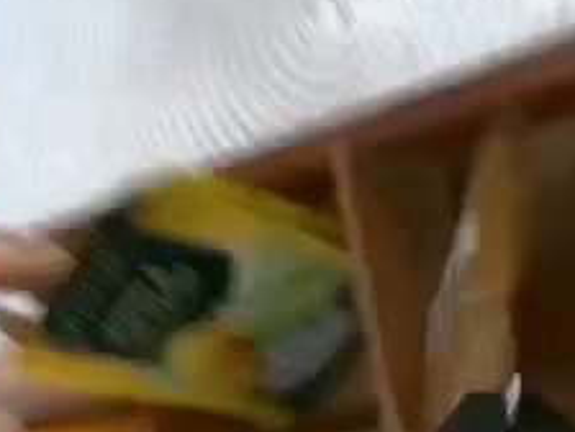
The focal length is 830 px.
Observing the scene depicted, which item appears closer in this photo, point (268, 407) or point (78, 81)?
point (268, 407)

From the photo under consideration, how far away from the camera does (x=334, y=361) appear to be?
20.2 centimetres

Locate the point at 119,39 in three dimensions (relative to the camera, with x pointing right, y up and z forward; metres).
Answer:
(-0.054, 0.058, 0.297)

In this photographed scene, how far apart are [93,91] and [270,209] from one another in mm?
148

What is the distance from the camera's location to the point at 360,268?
6.76 inches

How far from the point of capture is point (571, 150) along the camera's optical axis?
0.600 ft

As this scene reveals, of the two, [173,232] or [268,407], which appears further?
[268,407]

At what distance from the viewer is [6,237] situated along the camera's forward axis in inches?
8.44

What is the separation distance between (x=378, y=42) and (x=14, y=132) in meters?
0.17

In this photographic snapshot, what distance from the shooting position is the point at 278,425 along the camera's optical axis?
0.678 feet

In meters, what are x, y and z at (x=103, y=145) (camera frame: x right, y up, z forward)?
(-0.061, 0.024, 0.304)

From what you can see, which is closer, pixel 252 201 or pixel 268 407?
pixel 252 201

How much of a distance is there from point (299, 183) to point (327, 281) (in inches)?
0.91

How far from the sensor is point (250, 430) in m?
0.21

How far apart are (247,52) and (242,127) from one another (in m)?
0.02

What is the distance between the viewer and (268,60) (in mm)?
255

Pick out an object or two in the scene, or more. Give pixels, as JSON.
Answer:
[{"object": "tan tea sachet", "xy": [483, 281]}]

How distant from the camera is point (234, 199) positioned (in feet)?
0.58
